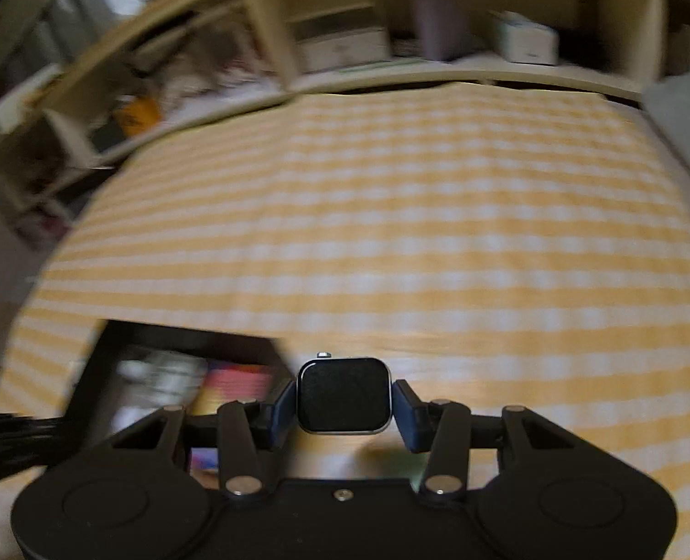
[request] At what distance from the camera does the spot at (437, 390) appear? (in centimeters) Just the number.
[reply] 23.1
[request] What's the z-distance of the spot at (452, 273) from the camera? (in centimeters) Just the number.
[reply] 28.5
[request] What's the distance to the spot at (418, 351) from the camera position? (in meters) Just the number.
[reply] 0.253
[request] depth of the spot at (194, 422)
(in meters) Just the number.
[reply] 0.084
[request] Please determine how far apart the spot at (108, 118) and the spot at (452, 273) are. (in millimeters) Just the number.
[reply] 947
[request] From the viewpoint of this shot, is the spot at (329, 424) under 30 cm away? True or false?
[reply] true
